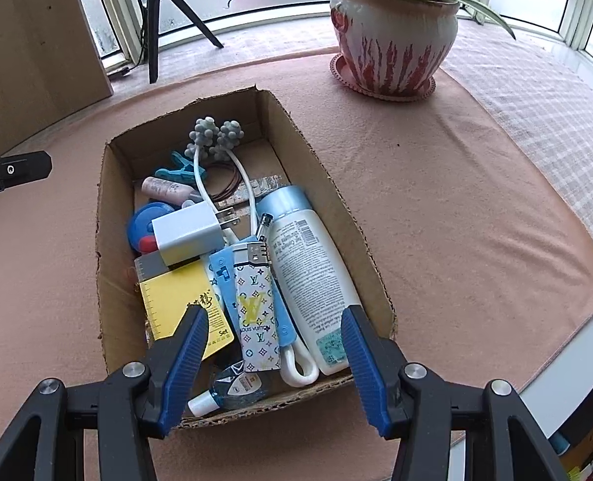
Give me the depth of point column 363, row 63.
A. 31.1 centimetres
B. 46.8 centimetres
A.
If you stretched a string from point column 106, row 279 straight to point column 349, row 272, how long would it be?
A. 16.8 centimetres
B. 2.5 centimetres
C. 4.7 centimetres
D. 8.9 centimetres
A.
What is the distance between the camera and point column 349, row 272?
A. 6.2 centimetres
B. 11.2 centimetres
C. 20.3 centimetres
C.
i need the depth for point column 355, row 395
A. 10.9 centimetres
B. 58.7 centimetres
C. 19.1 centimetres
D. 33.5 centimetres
C.
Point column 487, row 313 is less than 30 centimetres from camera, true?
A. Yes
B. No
A.
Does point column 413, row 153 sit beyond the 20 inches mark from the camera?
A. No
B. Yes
A.
